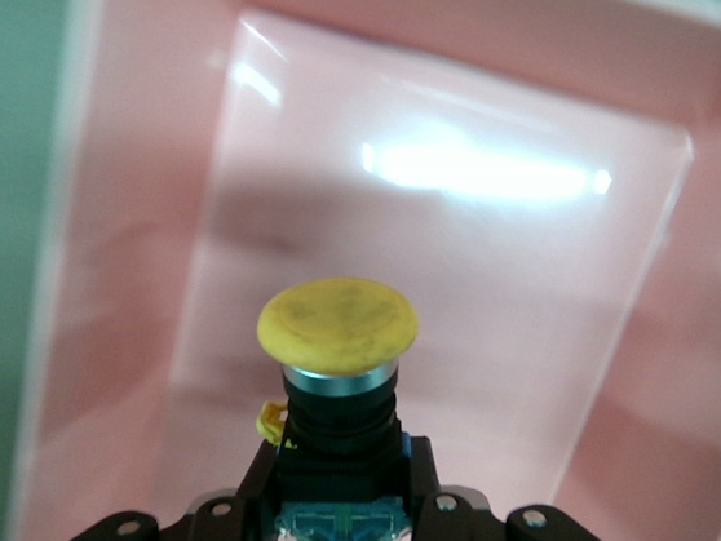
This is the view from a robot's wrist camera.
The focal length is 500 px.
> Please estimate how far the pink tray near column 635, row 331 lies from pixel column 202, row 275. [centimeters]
21.5 cm
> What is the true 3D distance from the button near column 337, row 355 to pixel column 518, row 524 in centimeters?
5.3 cm
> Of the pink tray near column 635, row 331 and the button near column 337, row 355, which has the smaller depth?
The button
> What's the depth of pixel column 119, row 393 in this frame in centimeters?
23.4 cm
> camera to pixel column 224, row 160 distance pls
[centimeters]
24.8 cm
